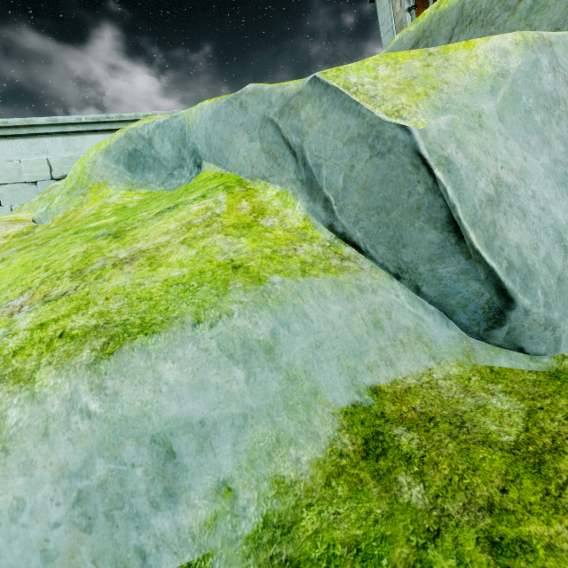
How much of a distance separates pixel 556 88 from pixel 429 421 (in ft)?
5.84

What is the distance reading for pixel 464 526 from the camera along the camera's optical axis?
0.88 metres

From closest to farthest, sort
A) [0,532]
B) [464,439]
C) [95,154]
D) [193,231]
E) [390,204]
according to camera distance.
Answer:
1. [0,532]
2. [464,439]
3. [390,204]
4. [193,231]
5. [95,154]

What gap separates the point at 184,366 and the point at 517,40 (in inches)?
88.7

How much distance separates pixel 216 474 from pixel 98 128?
7608 mm

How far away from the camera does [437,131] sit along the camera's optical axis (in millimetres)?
1302

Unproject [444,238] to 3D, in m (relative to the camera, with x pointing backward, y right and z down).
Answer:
(-1.34, 0.76, -0.22)

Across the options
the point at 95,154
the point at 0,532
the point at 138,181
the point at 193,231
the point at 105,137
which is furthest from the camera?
the point at 105,137

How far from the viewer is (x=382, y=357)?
4.75ft

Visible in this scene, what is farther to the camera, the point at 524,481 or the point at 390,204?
the point at 390,204

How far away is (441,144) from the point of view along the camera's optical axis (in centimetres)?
130

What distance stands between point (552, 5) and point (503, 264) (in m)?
2.86

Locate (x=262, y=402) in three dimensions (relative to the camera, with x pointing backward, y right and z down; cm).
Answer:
(-109, -8, 45)

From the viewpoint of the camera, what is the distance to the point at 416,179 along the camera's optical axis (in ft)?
4.44

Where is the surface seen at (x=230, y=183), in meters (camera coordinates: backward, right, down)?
(-2.46, -0.46, -0.87)

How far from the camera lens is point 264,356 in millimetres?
1138

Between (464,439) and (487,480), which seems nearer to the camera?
(487,480)

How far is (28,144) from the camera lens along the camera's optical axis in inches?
234

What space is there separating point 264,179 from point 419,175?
138 cm

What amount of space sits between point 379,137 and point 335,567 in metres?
1.73

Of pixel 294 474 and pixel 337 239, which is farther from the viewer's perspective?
pixel 337 239

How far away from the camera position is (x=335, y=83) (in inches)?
65.6

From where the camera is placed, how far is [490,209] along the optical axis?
4.27 ft
